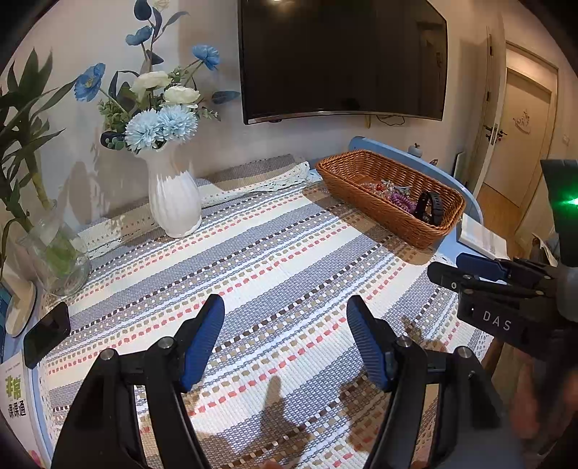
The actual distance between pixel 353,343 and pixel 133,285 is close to 32 cm.
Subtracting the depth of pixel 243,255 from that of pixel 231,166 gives 15 cm.
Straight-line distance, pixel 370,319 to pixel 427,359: 4 cm.
